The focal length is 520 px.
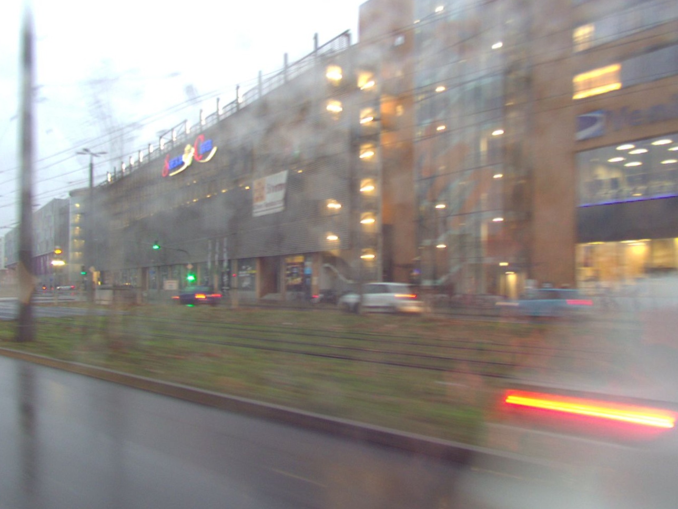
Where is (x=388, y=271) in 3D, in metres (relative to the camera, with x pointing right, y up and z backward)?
(4.51, -1.61, -49.73)

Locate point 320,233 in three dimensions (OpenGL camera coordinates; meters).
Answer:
(-1.89, 1.94, -50.37)

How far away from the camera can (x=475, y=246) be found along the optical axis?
41.0m

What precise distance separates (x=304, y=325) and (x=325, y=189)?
98.3 feet

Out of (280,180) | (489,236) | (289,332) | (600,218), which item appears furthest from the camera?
(280,180)

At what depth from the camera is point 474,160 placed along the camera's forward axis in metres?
41.4

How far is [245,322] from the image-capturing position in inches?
863

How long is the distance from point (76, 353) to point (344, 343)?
7064 millimetres

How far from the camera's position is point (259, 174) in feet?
195

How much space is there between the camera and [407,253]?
48.7 m

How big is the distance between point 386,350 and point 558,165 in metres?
30.3

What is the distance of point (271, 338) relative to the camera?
1515 centimetres

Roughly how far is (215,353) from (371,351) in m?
3.71

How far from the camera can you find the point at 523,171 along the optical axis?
40061 mm

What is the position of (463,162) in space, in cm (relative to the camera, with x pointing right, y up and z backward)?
(950, 682, -4196)

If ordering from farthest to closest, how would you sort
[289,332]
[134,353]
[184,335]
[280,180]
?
[280,180] → [289,332] → [184,335] → [134,353]

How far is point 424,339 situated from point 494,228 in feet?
80.0

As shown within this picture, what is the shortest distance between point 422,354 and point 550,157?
30985 millimetres

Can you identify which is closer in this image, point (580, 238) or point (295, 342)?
point (295, 342)

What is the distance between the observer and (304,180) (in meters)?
51.2

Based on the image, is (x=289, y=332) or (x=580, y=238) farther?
(x=580, y=238)

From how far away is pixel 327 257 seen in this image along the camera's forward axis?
50.7m

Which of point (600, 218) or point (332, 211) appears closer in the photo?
point (600, 218)
